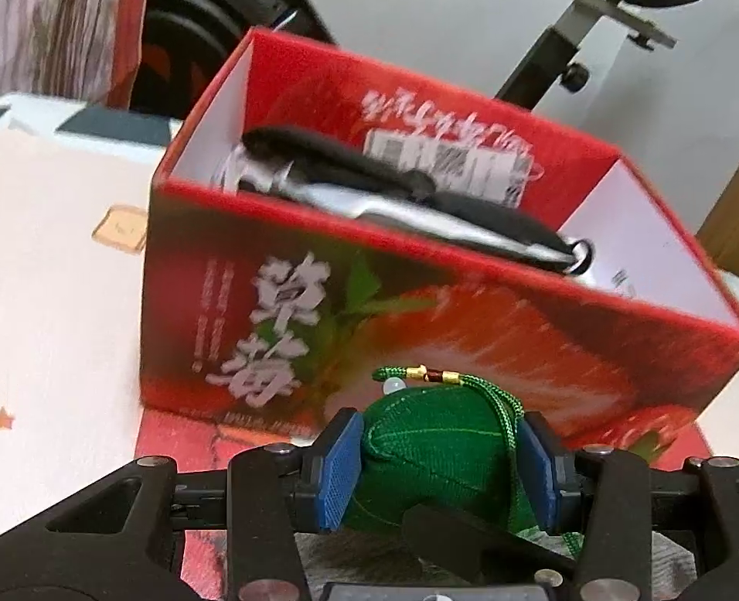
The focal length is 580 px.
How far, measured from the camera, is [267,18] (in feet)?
2.61

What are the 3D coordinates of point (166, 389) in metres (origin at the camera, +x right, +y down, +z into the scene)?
(-0.096, 0.041, 0.257)

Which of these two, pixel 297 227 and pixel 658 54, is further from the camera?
pixel 658 54

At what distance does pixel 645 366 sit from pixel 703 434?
18.4 cm

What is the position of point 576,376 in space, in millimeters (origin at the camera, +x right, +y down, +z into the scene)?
(96, 36, 258)

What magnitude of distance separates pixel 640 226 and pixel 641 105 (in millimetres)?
764

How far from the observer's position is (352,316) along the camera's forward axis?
23.0cm

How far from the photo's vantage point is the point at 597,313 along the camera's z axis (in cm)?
23.2

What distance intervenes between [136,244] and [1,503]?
194mm

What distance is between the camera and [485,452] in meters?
0.14

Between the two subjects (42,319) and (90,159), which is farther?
(90,159)

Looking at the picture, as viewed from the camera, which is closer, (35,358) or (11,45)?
(35,358)

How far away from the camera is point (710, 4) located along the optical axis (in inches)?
31.50

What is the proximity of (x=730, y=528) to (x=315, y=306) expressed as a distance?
18.0 cm

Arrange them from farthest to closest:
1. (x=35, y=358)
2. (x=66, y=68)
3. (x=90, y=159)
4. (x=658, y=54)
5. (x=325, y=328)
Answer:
1. (x=658, y=54)
2. (x=66, y=68)
3. (x=90, y=159)
4. (x=35, y=358)
5. (x=325, y=328)

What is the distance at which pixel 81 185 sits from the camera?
0.38m

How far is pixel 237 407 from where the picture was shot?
26.5 centimetres

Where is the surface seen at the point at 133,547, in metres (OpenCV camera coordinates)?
(-0.032, 0.032, 0.067)

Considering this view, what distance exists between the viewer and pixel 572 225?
44.3 cm

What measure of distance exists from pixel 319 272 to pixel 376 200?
0.315 feet

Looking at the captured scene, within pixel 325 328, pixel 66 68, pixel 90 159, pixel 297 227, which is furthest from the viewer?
pixel 66 68

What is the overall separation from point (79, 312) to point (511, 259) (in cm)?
23.7

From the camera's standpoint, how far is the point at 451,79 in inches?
44.53
